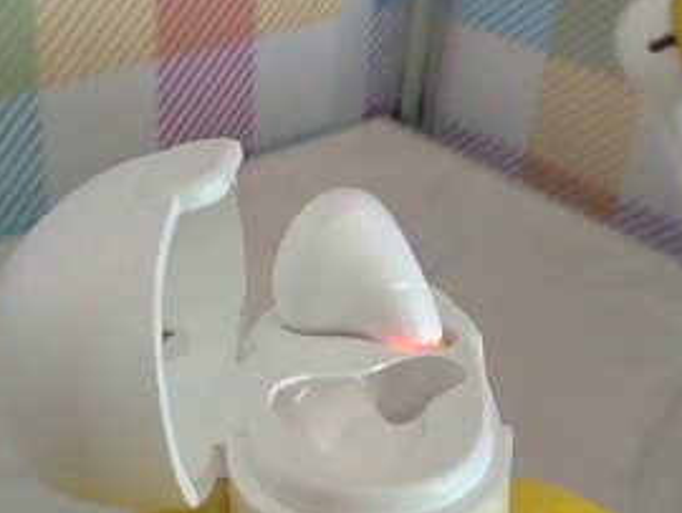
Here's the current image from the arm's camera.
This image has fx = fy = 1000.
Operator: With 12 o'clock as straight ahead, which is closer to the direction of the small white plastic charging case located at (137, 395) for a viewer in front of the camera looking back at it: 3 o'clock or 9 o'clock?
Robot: 3 o'clock
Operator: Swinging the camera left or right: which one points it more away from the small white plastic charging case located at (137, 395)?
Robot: right
